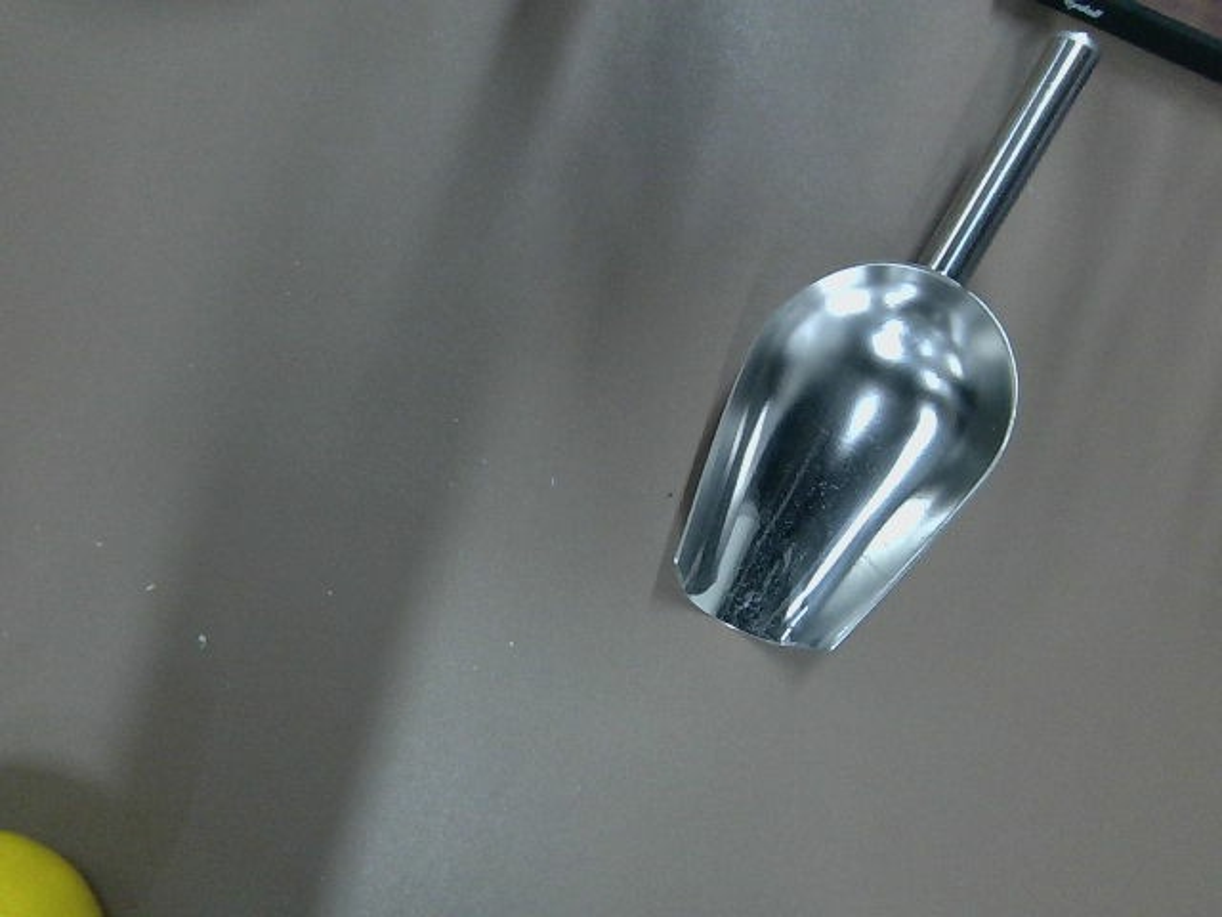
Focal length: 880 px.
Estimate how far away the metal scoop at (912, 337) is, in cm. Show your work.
Physical size ≈ 8.2 cm
Opposite edges: (837, 273), (1012, 423)
Size in the image = sqrt((1012 - 837)^2 + (423 - 273)^2) = 230 px
Distance from the camera = focal length * physical size / size in the image = 880 * 8.2 / 230 = 31.4 cm
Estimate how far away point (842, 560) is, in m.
0.324
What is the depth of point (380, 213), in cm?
33.4
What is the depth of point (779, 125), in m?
0.347
